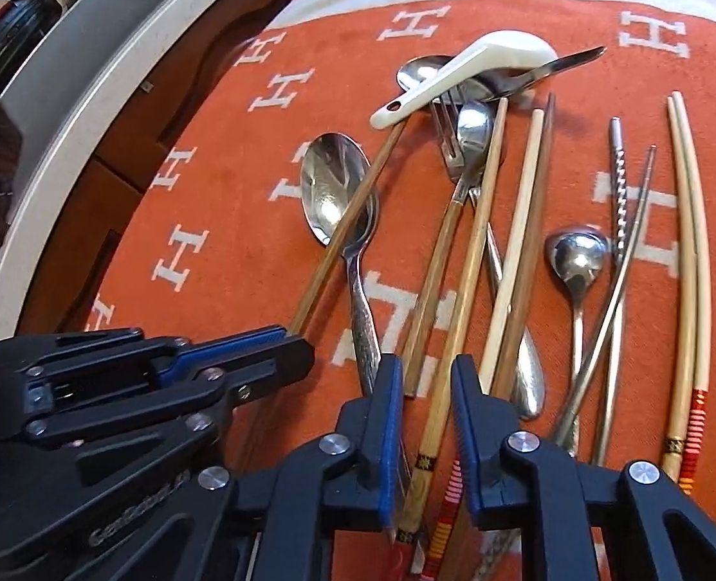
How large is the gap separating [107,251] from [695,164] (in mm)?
498

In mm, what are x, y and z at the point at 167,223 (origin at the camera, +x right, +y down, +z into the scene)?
(-152, -50, 283)

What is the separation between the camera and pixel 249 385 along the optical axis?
0.13m

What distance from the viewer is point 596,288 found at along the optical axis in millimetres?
132

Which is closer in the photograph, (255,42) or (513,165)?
(513,165)

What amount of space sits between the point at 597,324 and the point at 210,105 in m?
0.37

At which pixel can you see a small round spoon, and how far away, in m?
(576,252), 0.136 m

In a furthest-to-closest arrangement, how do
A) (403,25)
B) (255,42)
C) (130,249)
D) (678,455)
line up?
(255,42) → (130,249) → (403,25) → (678,455)

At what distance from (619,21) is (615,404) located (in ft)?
0.78

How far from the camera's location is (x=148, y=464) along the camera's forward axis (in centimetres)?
7.6

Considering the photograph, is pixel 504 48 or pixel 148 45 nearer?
pixel 504 48

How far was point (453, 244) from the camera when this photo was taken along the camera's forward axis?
0.550 ft

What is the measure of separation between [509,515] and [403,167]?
0.17 metres

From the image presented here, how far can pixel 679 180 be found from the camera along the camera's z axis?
124 mm

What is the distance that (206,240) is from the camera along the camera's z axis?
0.25 metres

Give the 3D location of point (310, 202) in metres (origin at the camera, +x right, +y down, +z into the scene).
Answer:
(-0.025, -0.044, 0.196)

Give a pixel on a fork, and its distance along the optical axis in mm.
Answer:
[448,140], 178 mm

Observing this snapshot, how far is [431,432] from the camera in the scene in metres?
0.14

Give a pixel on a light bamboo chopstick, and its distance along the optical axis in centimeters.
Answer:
[472, 249], 15.1 centimeters

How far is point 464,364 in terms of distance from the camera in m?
0.11
